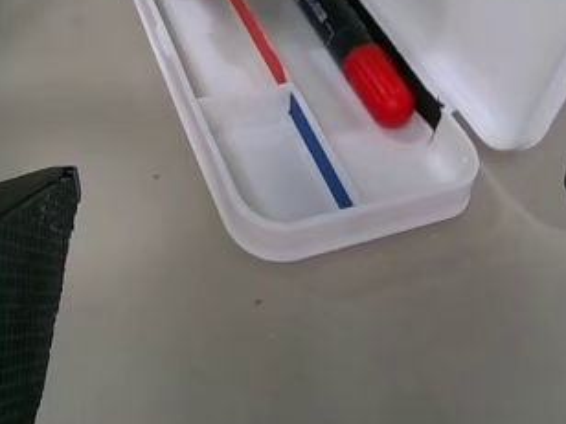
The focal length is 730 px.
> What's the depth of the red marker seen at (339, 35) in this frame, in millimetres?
Estimated at 276 mm.
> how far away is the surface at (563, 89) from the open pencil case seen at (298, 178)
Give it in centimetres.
~9.1 cm
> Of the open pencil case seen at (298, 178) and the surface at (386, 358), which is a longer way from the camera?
The open pencil case seen at (298, 178) is deeper.
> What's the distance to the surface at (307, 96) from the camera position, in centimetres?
That's 27.7 cm.
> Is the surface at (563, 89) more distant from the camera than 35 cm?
No
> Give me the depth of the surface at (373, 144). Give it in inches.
It's about 10.3 in away.
